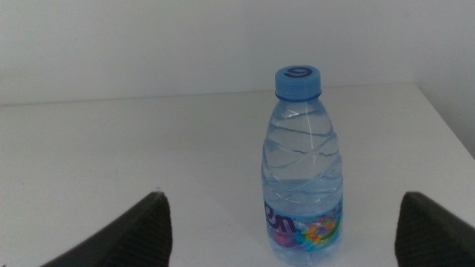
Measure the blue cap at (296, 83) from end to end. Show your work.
Actual size ≈ 2.9 cm
Edge pixels: (275, 83), (320, 83)
Size in the image = 320 − 275 = 45 px
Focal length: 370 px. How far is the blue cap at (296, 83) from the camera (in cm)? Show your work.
Distance = focal length × actual size ÷ size in the image = 370 × 2.9 ÷ 45 = 23.8 cm
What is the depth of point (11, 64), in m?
0.644
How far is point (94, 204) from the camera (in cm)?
40.2
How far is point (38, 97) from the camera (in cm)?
67.4
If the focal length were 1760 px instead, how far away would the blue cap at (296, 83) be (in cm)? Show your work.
Distance = focal length × actual size ÷ size in the image = 1760 × 2.9 ÷ 45 = 113.4 cm
